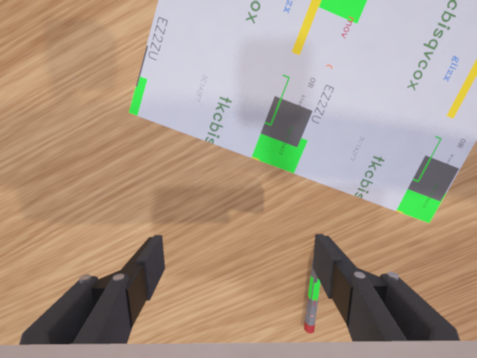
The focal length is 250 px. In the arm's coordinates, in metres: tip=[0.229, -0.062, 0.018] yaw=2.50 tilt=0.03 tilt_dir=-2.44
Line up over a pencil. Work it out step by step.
Pencil: pixel (311, 303)
Spot straight below the gripper: (237, 210)
Gap right in the image ≈ 0.072 m
Gap up in the image ≈ -0.093 m
Image right, in the arm's axes = (cos(yaw), sin(yaw)) = (cos(2.50), sin(2.50)) = (-0.801, 0.598)
Image up, in the arm's axes = (-sin(yaw), cos(yaw)) = (-0.598, -0.801)
Move = gap right × image right + gap up × image up = 0.072 × (-0.801, 0.598) + (-0.093) × (-0.598, -0.801) = (-0.002, 0.118) m
Target = tip + move = (0.229, -0.062) + (-0.002, 0.118) = (0.227, 0.056) m
Length of the move = √((-0.002)² + 0.118²) = 0.118 m
Lined up to begin with (within 0.02 m)? 0.118 ≥ 0.02, so no
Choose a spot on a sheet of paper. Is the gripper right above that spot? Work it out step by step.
Sheet of paper: pixel (323, 89)
Spot straight below the gripper: (237, 210)
Gap right in the image ≈ 0.075 m
Gap up in the image ≈ 0.108 m
Image right, in the arm's axes = (cos(yaw), sin(yaw)) = (cos(2.50), sin(2.50)) = (-0.801, 0.598)
Image up, in the arm's axes = (-sin(yaw), cos(yaw)) = (-0.598, -0.801)
Move = gap right × image right + gap up × image up = 0.075 × (-0.801, 0.598) + 0.108 × (-0.598, -0.801) = (-0.125, -0.042) m
Target = tip + move = (0.229, -0.062) + (-0.125, -0.042) = (0.104, -0.104) m
Length of the move = √((-0.125)² + (-0.042)²) = 0.132 m
Lined up (within 0.02 m)? 0.132 ≥ 0.02, so no
